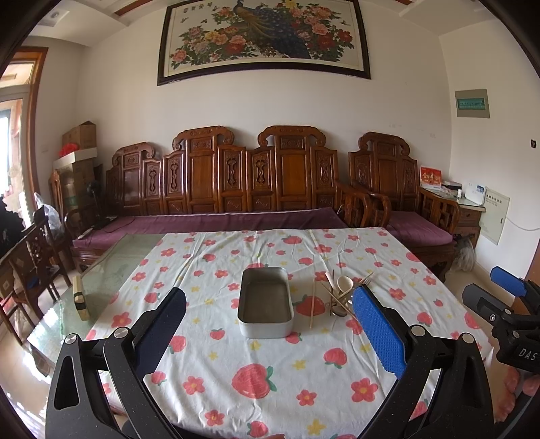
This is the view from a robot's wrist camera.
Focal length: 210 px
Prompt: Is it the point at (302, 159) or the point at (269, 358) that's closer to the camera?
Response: The closer one is the point at (269, 358).

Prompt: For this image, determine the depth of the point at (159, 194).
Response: 155.2 centimeters or so.

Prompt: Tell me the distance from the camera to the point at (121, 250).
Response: I'd say 78.3 centimeters.

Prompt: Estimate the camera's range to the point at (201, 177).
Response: 153.3 centimeters from the camera.

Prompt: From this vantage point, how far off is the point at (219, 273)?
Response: Around 65.3 centimeters.

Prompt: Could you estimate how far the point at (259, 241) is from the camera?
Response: That's 85.2 centimeters.

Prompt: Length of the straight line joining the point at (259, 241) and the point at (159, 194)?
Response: Straight line: 117.8 centimeters.

